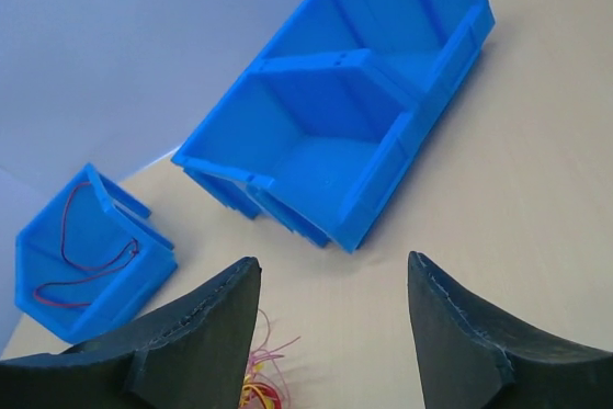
the blue bin near <313, 138> side-to-side offset from the jaws: 4 cm left
forward fingertip travel left to the blue bin near <313, 138>: 35 cm
